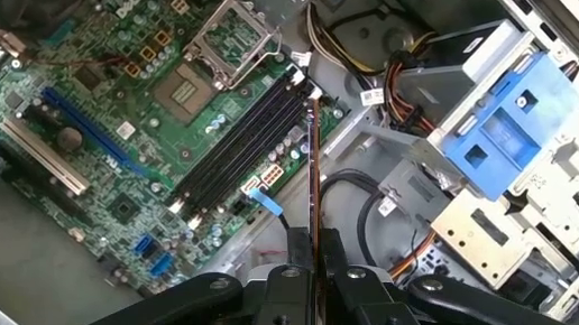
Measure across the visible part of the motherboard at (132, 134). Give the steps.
True size ≈ 24.4 cm
Edges: (54, 219), (249, 8)
Size in pixels = √((249 − 54)² + (219 − 8)²) = 287 px
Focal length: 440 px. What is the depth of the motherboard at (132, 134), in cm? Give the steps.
Distance = focal length × true size / size in pixels = 440 × 24.4 / 287 = 37.4 cm
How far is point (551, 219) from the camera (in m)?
0.268
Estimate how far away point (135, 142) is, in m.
0.380
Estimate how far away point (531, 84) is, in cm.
25.0
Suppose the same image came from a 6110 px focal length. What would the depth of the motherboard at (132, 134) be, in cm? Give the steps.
Distance = focal length × true size / size in pixels = 6110 × 24.4 / 287 = 519.5 cm
